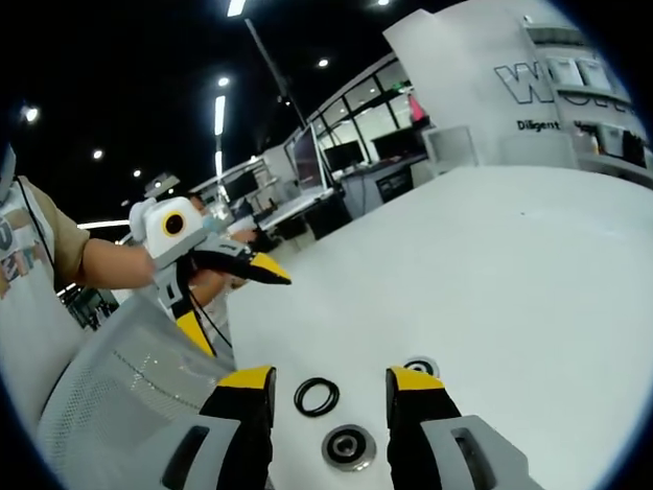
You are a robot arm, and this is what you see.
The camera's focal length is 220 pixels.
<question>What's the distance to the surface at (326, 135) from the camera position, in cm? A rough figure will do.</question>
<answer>413 cm.</answer>
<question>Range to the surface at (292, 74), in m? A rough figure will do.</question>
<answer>2.57 m.</answer>
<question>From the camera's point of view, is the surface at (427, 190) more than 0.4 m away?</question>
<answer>Yep.</answer>
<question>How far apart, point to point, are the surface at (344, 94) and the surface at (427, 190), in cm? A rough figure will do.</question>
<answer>361 cm.</answer>
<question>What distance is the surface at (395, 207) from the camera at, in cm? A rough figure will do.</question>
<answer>68 cm.</answer>
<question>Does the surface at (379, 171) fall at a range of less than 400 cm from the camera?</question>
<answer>Yep.</answer>
